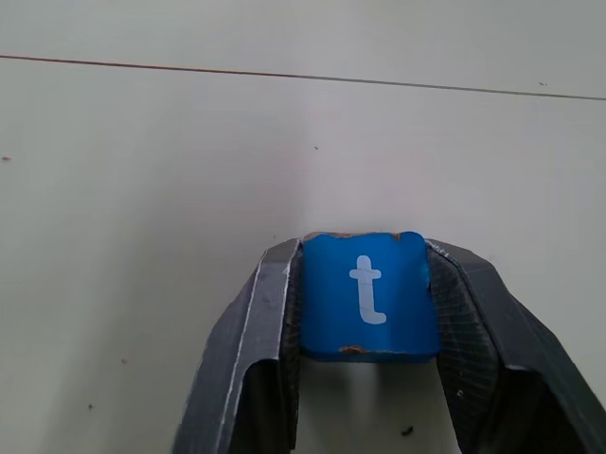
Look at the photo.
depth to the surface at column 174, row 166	12.4 cm
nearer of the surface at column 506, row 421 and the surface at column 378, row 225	the surface at column 506, row 421
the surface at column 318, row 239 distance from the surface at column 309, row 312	2.0 cm
